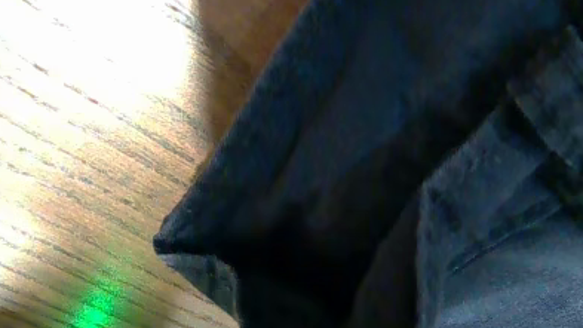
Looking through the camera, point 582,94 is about 74 mm away.
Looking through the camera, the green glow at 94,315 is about 116 mm away.
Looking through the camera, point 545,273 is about 99 mm away.
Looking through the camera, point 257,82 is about 79 mm away.
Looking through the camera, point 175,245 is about 94 mm away.
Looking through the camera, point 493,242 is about 94 mm away.
